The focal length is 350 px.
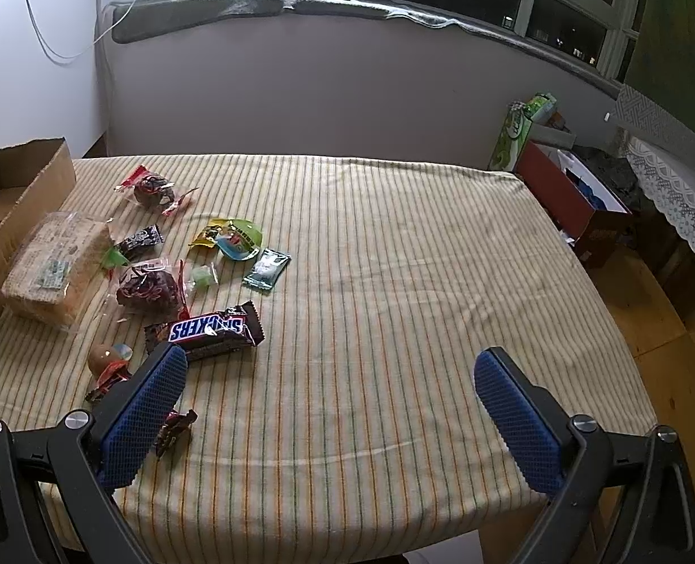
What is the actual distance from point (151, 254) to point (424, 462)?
28.1 cm

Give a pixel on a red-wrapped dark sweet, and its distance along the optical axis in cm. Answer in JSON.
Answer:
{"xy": [151, 289], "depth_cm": 22.2}

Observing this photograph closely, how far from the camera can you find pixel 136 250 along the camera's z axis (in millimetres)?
275

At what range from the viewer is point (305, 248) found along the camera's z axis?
1.045 feet

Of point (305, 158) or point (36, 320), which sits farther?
point (305, 158)

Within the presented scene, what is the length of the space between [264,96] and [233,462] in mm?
790

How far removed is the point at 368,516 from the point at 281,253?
0.735 feet

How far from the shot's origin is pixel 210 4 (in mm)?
533

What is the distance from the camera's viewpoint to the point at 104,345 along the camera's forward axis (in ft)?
0.642

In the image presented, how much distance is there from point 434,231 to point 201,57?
67.7 centimetres

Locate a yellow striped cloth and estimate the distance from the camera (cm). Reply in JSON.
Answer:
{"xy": [411, 287], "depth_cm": 30.4}

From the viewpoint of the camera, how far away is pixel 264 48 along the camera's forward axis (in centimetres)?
64.0

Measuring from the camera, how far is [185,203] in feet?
1.095

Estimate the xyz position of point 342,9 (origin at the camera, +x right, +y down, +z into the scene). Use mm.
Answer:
(-3, -595, 595)

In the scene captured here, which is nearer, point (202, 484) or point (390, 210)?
point (202, 484)

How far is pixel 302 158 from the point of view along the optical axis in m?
0.418

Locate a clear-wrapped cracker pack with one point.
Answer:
[54,271]

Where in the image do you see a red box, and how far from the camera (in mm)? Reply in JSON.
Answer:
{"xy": [569, 208], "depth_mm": 679}

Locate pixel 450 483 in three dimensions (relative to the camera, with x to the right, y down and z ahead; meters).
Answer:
(0.067, 0.131, 0.192)

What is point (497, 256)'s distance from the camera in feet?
1.150
